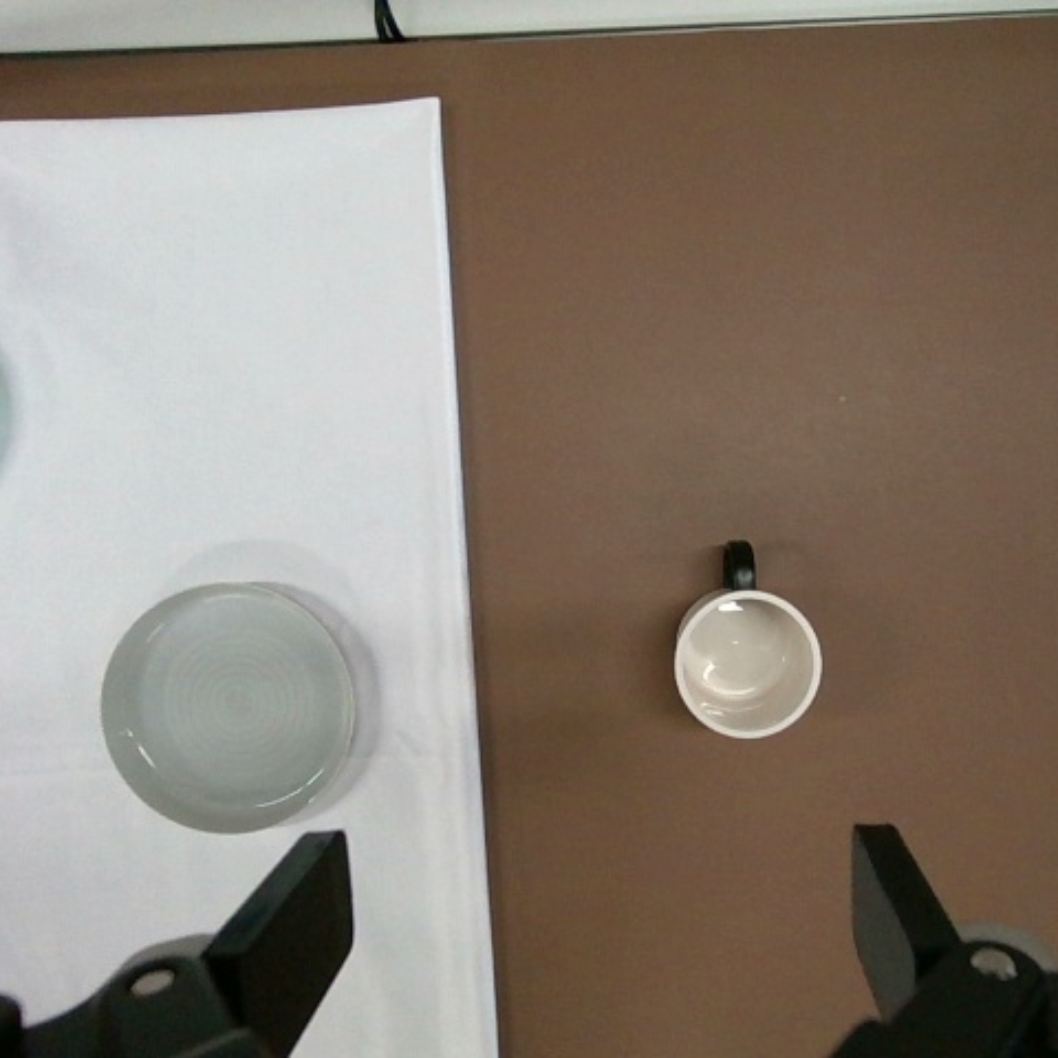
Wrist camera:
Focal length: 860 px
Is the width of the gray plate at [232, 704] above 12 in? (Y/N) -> N
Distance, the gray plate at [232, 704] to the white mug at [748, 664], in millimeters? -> 381
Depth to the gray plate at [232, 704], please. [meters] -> 0.626
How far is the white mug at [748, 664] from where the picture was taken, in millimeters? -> 628
